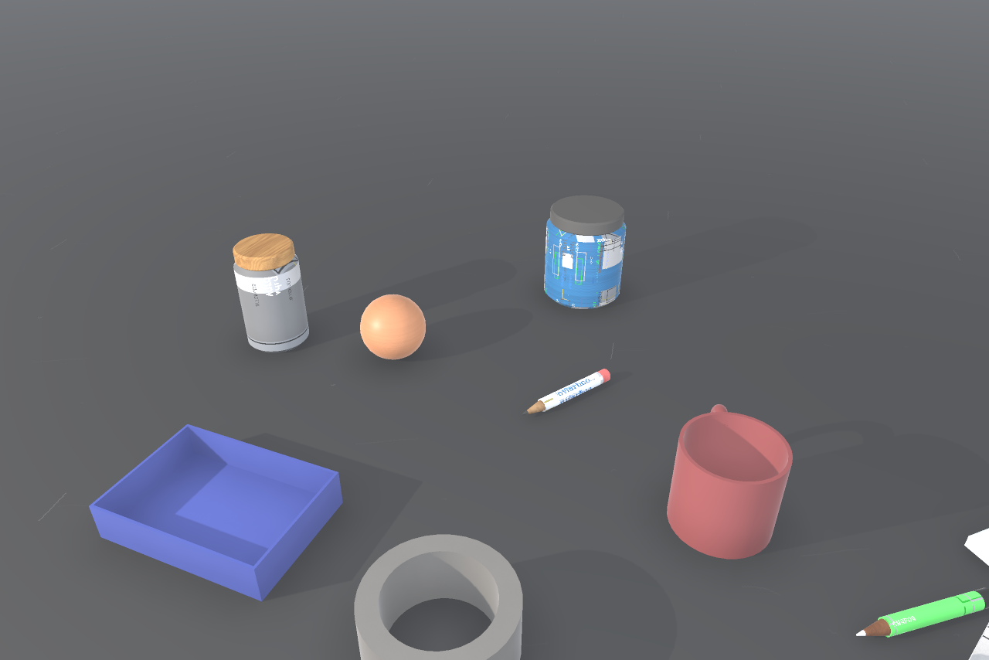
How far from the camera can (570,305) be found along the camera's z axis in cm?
87.3

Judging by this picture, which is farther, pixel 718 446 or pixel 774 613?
pixel 718 446

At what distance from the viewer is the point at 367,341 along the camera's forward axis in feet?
2.50

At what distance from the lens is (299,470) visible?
2.022ft

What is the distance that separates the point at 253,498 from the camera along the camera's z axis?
61.8 centimetres

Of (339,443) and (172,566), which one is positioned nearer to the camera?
(172,566)

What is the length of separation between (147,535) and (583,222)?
1.679 ft

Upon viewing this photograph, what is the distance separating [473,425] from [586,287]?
0.784 feet

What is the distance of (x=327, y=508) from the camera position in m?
0.60

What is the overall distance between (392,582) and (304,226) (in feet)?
2.21

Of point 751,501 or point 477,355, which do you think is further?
point 477,355

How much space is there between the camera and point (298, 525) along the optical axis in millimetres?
562

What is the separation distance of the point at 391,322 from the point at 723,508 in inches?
14.17

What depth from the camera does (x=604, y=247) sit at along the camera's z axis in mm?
834

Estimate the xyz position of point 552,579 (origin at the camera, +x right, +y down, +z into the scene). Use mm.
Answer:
(42, 181, 554)

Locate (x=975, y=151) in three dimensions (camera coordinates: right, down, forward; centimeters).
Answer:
(84.3, -31.4, 134.1)

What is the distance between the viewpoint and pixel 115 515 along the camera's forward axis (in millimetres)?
561

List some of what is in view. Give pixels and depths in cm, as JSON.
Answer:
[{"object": "jar", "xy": [584, 251], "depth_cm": 83.3}, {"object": "ball", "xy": [392, 327], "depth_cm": 74.9}]
